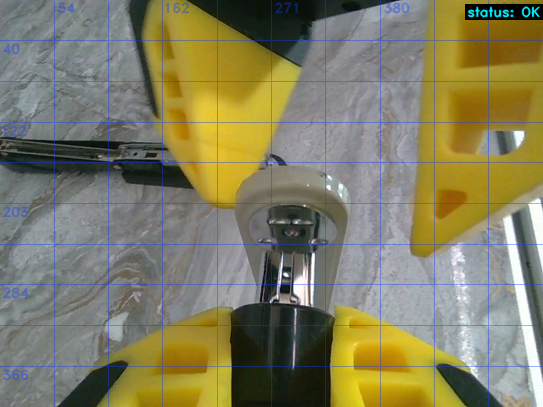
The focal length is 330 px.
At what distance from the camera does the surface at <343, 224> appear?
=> About 10.3 cm.
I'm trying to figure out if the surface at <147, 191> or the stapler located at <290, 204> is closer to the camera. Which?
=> The stapler located at <290, 204>.
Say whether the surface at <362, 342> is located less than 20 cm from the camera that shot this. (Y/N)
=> Y.
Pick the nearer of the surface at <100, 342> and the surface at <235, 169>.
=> The surface at <235, 169>.
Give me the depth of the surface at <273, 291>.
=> About 8.7 cm.
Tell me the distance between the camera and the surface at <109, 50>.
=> About 38.7 cm.
